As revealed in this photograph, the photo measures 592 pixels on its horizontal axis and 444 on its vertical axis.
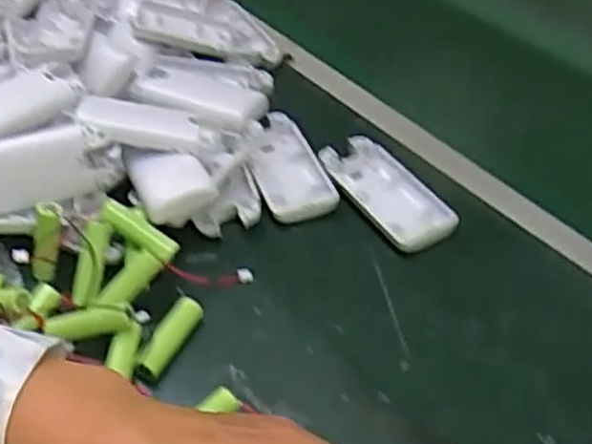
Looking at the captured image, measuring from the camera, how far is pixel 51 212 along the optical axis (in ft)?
1.371

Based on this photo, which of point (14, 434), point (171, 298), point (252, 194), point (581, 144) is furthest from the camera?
point (581, 144)

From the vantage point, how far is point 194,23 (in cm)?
58.9

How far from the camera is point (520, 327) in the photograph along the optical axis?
0.443 meters

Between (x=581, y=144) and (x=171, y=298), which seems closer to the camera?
(x=171, y=298)

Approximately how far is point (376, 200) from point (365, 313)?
0.089m

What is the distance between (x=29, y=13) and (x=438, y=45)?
15.03 inches

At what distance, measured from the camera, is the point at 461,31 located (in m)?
0.722

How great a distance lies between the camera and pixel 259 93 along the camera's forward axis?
20.54 inches

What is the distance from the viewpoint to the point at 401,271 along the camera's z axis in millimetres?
473

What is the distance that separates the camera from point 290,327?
434 millimetres

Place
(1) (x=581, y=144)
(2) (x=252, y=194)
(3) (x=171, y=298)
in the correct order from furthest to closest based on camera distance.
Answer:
(1) (x=581, y=144) > (2) (x=252, y=194) > (3) (x=171, y=298)

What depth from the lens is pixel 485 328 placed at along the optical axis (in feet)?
1.455

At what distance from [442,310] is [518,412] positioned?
2.76 inches

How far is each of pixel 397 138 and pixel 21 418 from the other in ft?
1.116

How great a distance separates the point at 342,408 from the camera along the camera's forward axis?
15.84 inches

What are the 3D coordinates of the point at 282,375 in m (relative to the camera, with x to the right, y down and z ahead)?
(-0.009, 0.082, 0.411)

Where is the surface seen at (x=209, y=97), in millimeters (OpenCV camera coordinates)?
(-61, -86, 508)

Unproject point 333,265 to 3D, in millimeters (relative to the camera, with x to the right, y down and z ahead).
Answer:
(21, 26, 466)

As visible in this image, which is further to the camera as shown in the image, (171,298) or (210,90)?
(210,90)

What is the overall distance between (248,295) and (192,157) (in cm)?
9.3

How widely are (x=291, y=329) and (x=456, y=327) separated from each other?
3.70 inches

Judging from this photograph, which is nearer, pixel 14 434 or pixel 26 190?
pixel 14 434
